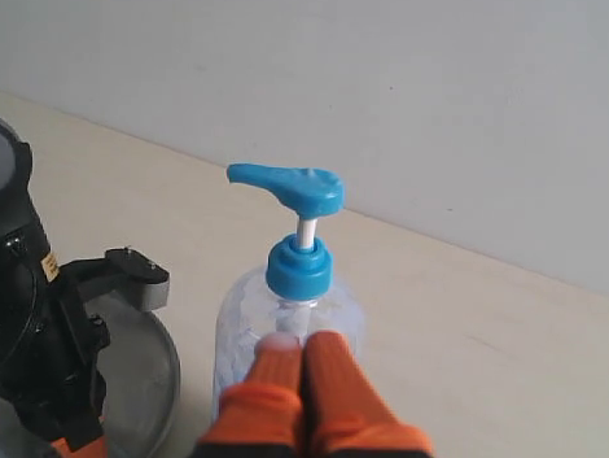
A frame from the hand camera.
<question>what depth is the spot at pixel 364,450 at
Give it in centimeters. Answer in JSON.</question>
<answer>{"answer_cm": 8.0}</answer>
<question>what depth is the spot at pixel 305,161 at
Give it in centimeters. Answer in JSON.</question>
<answer>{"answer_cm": 77.0}</answer>
<question>what depth is the spot at pixel 241,426 at
Give it in centimeters. Answer in JSON.</question>
<answer>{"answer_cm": 8.5}</answer>
<question>what depth is the spot at pixel 191,227 at
Give it in centimeters. Answer in JSON.</question>
<answer>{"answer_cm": 71.6}</answer>
<question>what depth is the spot at pixel 398,44 at
Give it in centimeters. Answer in JSON.</question>
<answer>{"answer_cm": 64.3}</answer>
<question>what depth is the spot at pixel 548,363 at
Give it in centimeters. Answer in JSON.</question>
<answer>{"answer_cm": 60.6}</answer>
<question>From where this photo was taken, how far away is the spot at pixel 127,317? Give it in centimeters. Answer in JSON.</question>
<answer>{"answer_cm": 57.4}</answer>
